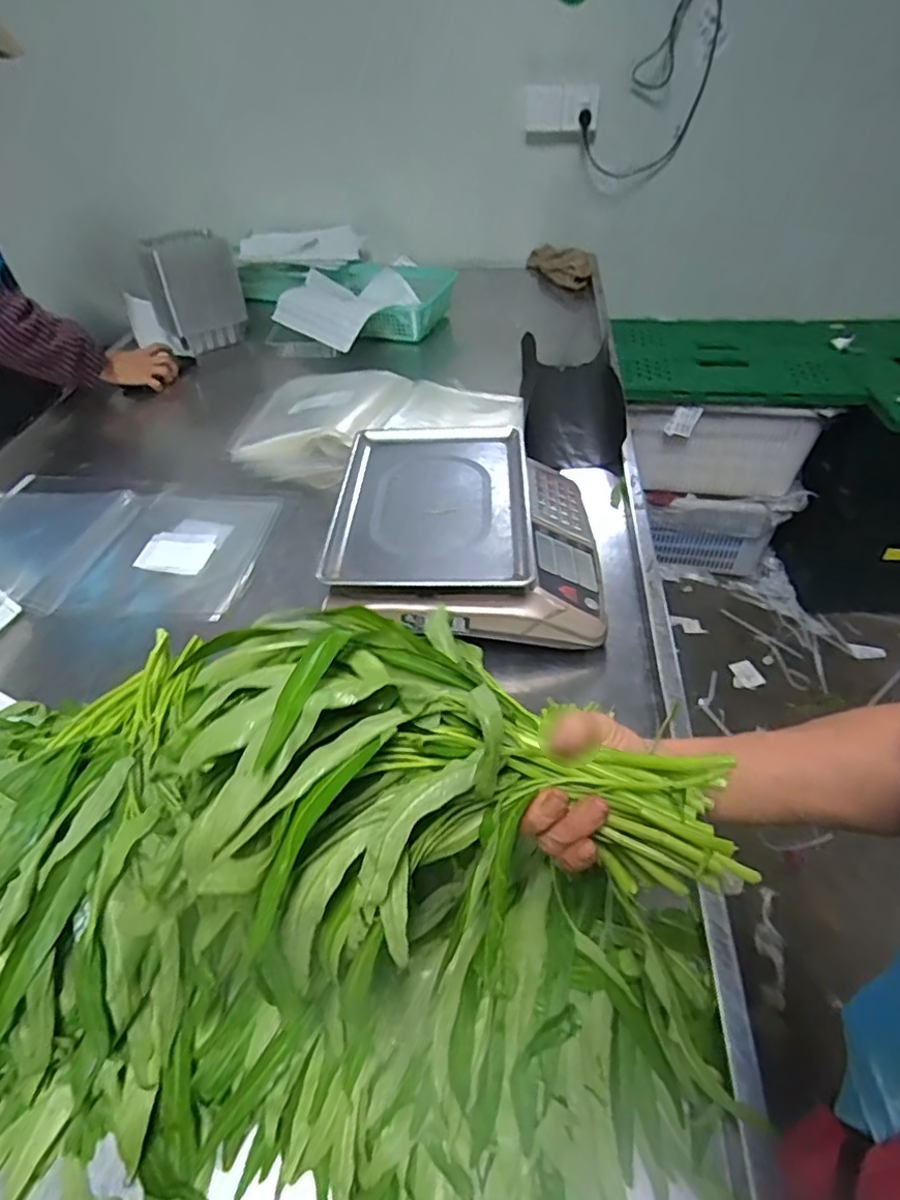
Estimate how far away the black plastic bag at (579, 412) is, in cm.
114.7
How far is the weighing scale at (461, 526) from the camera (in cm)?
83.9
